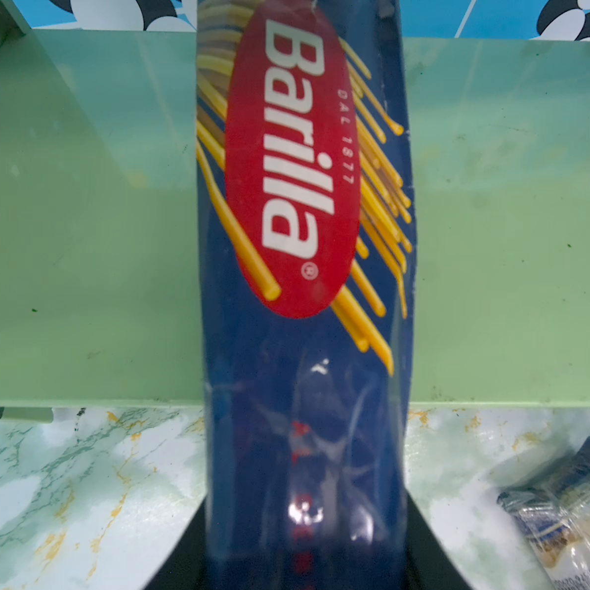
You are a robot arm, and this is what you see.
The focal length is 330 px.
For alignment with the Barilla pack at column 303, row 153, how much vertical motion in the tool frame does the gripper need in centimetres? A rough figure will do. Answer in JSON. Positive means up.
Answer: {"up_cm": 8}
